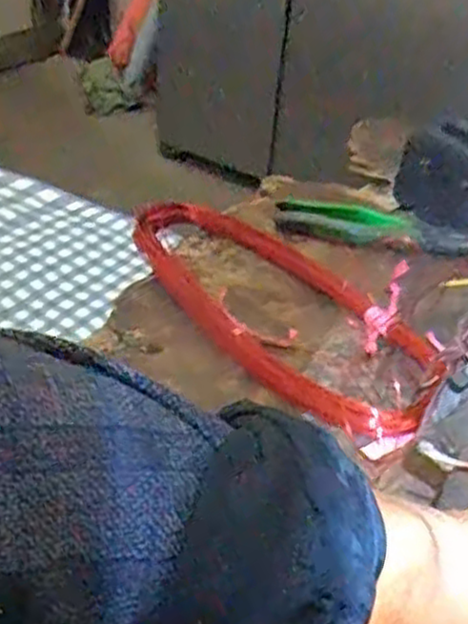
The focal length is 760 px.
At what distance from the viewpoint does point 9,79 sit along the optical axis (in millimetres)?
2633

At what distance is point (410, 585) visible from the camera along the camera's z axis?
0.925 ft

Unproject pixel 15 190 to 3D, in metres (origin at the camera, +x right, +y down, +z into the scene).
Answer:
(-0.342, -0.191, 1.188)

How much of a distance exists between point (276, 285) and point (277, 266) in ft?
0.07

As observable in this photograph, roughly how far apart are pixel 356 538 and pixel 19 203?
1.01 m

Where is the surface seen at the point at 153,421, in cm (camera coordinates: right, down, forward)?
(-2.7, 3.7, 25.6)

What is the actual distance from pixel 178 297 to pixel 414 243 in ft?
0.79

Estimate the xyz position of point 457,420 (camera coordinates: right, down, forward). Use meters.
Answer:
(0.100, 0.049, 0.344)

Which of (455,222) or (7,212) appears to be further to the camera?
(7,212)

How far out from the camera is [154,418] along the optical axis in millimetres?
258

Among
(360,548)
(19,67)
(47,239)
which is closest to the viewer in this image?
(360,548)

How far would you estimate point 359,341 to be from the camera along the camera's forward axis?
603 millimetres

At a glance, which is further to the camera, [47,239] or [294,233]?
[47,239]

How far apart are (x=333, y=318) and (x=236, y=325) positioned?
0.08 m

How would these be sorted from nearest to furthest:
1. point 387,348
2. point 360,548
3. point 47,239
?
point 360,548 → point 387,348 → point 47,239

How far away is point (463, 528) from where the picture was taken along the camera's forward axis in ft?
1.06

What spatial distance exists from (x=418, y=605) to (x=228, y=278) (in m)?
0.41

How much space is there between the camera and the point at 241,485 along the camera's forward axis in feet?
0.84

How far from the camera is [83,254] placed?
1.06m

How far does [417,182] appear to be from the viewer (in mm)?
767

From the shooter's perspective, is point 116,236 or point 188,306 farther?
point 116,236

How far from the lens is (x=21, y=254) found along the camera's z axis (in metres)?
1.04

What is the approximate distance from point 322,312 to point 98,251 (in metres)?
0.51
